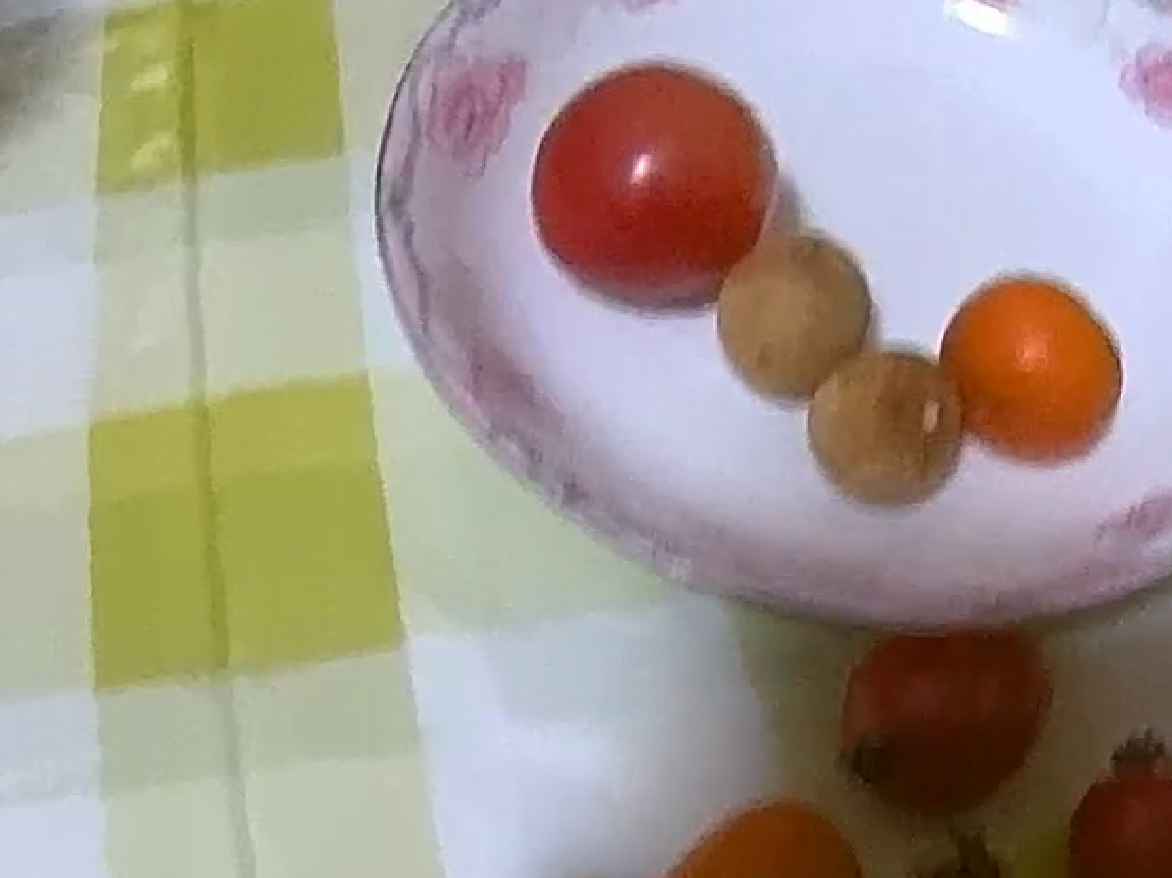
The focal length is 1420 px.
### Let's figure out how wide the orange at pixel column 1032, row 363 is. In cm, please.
It's about 3 cm across.

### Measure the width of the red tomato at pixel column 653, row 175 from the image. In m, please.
0.04 m wide.

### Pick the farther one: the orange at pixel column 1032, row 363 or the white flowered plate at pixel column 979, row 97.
Looks like the white flowered plate.

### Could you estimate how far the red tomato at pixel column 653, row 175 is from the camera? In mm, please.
231 mm.

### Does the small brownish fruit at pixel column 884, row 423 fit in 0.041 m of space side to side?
yes

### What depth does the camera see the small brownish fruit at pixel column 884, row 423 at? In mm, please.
It's 229 mm away.

